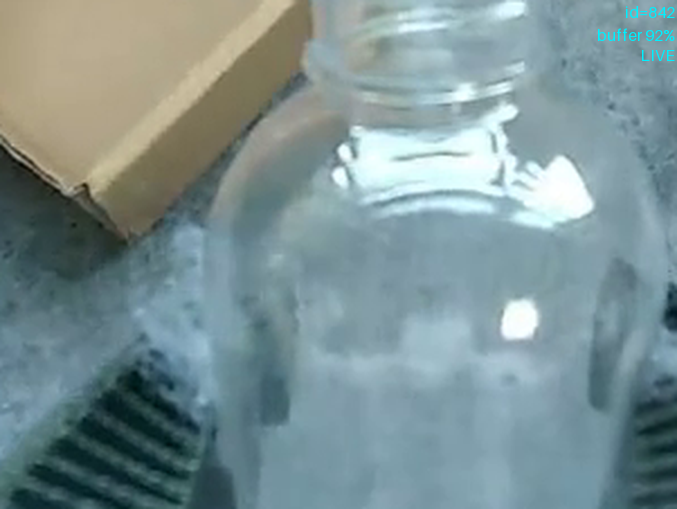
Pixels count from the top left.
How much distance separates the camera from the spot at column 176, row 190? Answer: 229 mm
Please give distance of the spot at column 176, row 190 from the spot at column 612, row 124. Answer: 104 mm
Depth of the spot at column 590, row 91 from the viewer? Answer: 244 mm
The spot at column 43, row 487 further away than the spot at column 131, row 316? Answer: no
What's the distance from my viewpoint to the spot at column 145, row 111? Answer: 241 mm
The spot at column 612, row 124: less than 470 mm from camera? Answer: yes
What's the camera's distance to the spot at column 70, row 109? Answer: 242 mm
